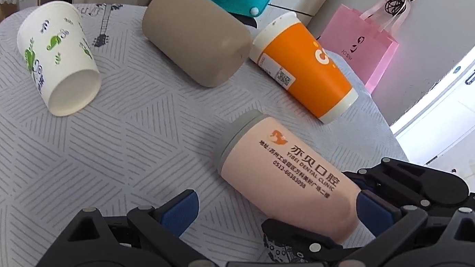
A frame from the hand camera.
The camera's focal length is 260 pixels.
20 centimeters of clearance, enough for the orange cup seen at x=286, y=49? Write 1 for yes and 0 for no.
1
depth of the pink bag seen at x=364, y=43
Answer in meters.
0.877 meters
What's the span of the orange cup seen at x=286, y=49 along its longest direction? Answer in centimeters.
13.7 centimeters
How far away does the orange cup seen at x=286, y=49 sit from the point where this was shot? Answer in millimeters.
288 millimeters
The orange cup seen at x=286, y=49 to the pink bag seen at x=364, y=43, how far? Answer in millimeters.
711 millimeters
